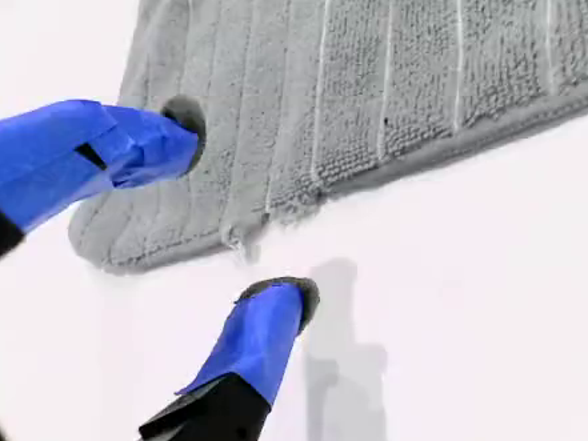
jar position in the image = Not in the image
